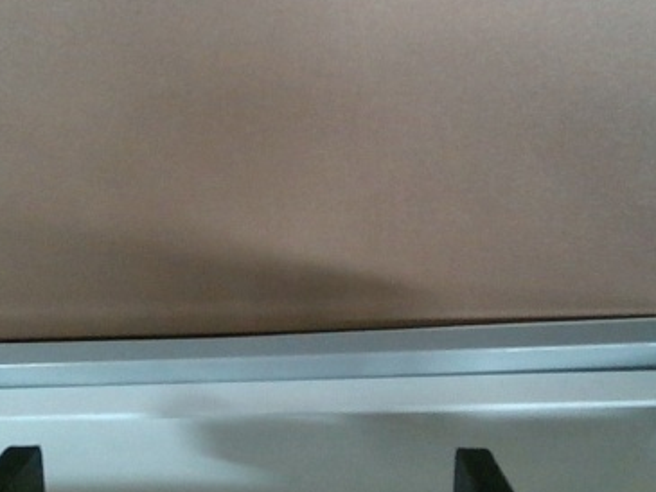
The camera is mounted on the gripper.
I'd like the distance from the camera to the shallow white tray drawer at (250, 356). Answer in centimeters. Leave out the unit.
18.5

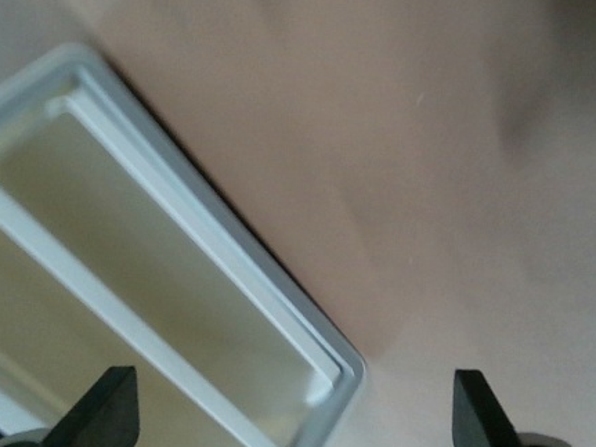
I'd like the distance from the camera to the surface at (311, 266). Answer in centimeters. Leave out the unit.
32.6

